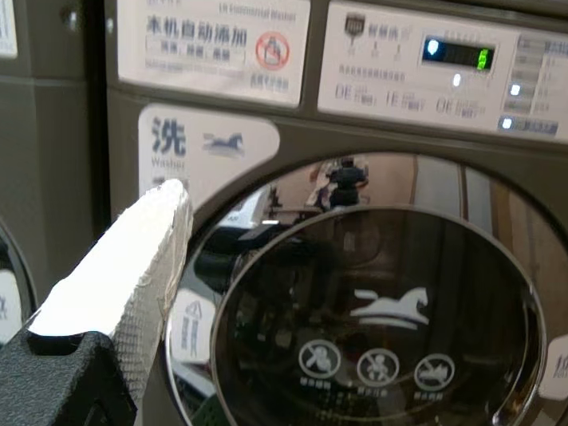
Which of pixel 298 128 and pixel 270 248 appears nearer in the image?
pixel 298 128

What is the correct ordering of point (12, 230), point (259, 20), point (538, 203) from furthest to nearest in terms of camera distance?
point (12, 230) > point (538, 203) > point (259, 20)

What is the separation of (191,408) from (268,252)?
247 millimetres

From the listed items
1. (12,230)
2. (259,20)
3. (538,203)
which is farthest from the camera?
(12,230)

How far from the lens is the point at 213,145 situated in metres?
0.56

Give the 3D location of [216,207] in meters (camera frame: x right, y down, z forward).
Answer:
(-0.072, -0.007, 0.585)

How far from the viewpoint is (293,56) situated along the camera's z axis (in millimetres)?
514

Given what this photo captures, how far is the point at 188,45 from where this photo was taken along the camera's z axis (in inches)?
20.71

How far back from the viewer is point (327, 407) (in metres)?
0.68

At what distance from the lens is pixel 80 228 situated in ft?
2.17

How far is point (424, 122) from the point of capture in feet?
1.71

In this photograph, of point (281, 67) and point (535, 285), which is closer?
point (281, 67)

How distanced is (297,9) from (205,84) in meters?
0.12

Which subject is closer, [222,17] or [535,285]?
[222,17]

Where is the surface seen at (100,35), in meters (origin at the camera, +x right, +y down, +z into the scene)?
(-0.198, -0.194, 0.594)

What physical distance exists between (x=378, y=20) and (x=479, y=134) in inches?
6.09

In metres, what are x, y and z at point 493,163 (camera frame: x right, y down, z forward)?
(0.223, -0.053, 0.537)

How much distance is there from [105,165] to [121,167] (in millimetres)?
64

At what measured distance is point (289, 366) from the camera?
66.2 cm

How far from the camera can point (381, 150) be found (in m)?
0.54

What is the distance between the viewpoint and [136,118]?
0.56m

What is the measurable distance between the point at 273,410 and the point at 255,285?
183mm

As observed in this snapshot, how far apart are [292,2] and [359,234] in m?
0.26
